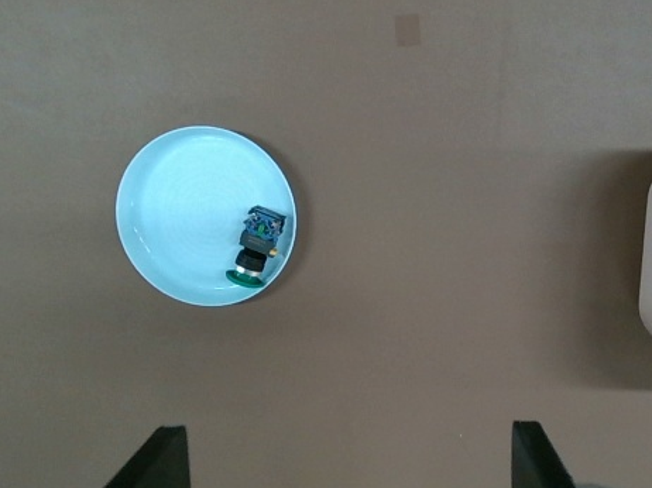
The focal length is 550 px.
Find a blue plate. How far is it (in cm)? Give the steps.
Location: (191, 185)
Edges: (141, 150), (271, 281)
Size in the image = √((271 − 141)² + (281 − 150)²) = 185 px
Real size ≈ 18.7 cm
Distance from the camera = focal length × real size / size in the image = 550 × 18.7 / 185 = 55.6 cm
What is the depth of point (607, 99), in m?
0.539
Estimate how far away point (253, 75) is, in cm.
54.6
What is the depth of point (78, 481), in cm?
62.9
